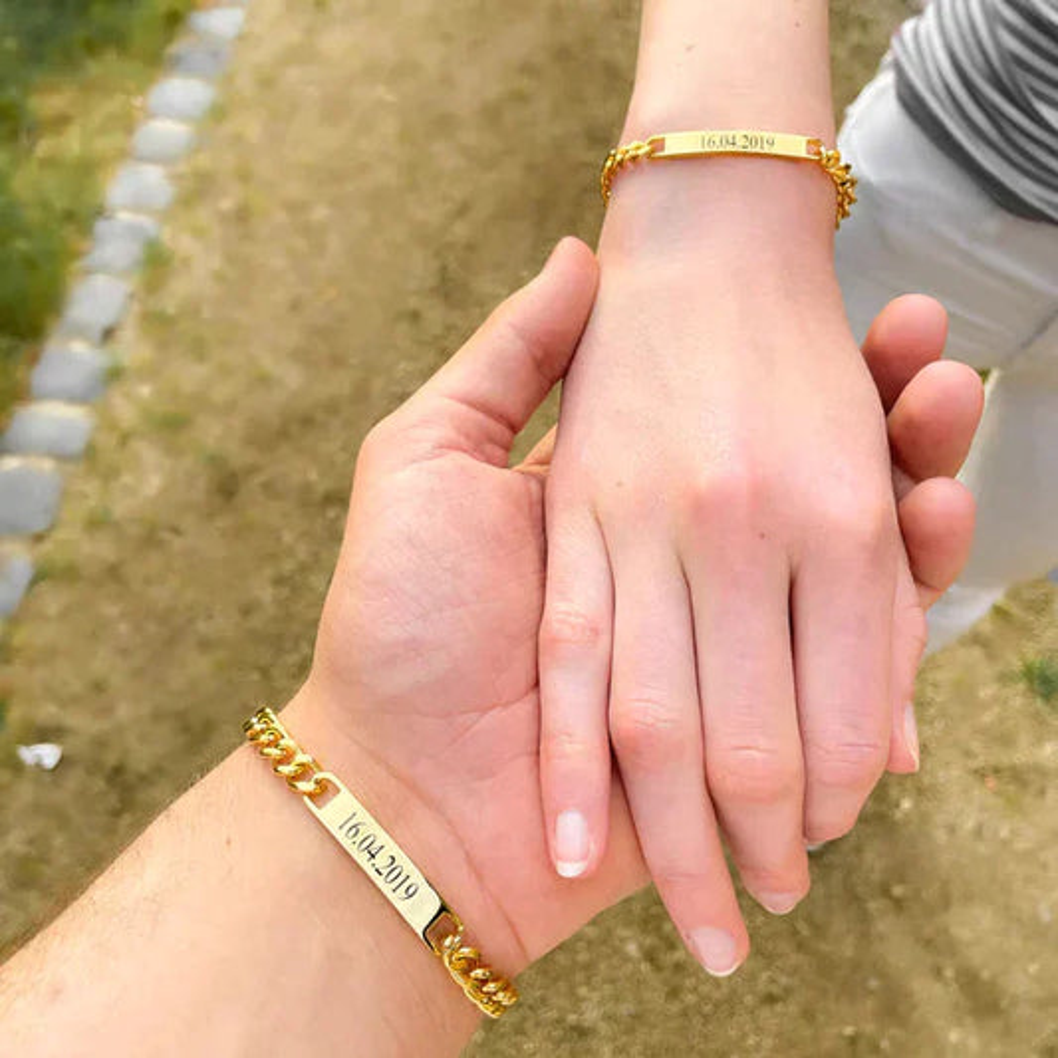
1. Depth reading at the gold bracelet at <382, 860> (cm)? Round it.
Approx. 28 centimetres.
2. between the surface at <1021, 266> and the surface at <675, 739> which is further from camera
The surface at <1021, 266>.
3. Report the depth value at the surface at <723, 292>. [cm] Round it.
Approx. 30 centimetres.
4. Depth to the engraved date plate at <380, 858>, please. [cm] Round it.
Approx. 28 centimetres.
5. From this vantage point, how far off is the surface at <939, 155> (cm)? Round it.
Approx. 31 centimetres.
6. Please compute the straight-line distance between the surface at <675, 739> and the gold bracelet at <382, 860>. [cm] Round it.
Approx. 6 centimetres.
